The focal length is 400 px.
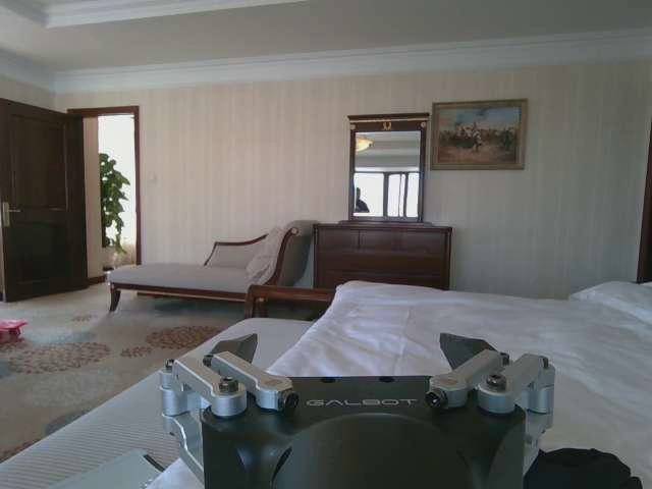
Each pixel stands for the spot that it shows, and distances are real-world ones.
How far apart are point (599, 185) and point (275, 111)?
2.977 m

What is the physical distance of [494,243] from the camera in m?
3.582

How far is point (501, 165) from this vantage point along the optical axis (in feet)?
11.517

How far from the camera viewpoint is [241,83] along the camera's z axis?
3986 mm

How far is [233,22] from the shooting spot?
3180 mm

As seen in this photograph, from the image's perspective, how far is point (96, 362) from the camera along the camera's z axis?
2484 millimetres

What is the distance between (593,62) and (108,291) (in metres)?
5.216

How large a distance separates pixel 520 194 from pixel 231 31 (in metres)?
2.828

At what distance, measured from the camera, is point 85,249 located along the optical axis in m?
4.655

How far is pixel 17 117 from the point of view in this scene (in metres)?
3.934

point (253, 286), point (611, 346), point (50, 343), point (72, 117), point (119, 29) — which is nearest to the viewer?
point (611, 346)

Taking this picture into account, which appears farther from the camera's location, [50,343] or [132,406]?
[50,343]

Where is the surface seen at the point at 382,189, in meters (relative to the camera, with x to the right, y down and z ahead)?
(0.516, -0.554, 3.739)

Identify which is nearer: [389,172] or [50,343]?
[50,343]

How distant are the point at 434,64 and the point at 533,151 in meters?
1.157

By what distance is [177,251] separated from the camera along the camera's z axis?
4298mm

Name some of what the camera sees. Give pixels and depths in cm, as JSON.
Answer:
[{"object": "shirt", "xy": [583, 470], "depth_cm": 49.4}]

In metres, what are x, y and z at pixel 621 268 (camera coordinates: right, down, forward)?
(2.492, 0.160, 3.360)
